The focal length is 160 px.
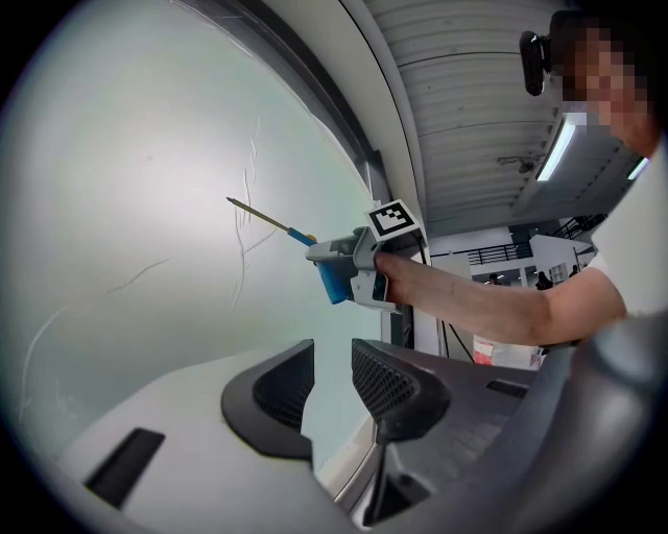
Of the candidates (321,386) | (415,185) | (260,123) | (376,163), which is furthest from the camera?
(415,185)

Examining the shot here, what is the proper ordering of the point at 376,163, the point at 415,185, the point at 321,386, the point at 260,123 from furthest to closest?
the point at 415,185 → the point at 376,163 → the point at 321,386 → the point at 260,123

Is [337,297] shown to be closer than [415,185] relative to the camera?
Yes

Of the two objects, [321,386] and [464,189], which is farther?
[464,189]

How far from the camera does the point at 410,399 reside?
0.048m

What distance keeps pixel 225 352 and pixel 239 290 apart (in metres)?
0.093

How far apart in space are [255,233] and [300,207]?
15.5cm

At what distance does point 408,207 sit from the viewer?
1.911 m

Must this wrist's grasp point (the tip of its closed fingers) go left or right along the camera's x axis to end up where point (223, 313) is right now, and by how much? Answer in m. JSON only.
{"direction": "left", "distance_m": 0.159}

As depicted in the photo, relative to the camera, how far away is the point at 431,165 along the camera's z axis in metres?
1.518

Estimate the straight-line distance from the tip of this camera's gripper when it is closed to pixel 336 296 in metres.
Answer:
0.143

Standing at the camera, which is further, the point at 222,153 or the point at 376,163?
the point at 376,163

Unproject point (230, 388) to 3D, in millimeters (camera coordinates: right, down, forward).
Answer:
(-37, 46, 43)

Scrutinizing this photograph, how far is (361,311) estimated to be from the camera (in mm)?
614

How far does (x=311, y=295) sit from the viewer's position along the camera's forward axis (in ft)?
1.195

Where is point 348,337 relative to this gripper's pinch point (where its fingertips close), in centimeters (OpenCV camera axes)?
(4.8, 18.6, 37.8)

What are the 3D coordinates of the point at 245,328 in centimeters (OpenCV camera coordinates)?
(-13.1, 9.9, 21.8)

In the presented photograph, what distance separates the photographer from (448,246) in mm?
2780

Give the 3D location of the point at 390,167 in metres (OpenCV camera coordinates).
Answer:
(0.581, -0.942, 1.339)

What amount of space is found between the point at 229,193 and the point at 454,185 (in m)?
2.636

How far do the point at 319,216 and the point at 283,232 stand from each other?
162 millimetres

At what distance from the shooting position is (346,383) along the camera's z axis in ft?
1.452

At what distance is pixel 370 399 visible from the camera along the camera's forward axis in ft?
0.252

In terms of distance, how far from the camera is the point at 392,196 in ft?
5.774

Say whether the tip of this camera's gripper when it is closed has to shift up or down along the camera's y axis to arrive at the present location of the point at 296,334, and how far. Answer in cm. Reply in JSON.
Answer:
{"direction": "down", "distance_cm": 9.1}

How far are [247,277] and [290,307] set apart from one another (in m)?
0.107

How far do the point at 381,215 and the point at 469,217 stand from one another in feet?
11.175
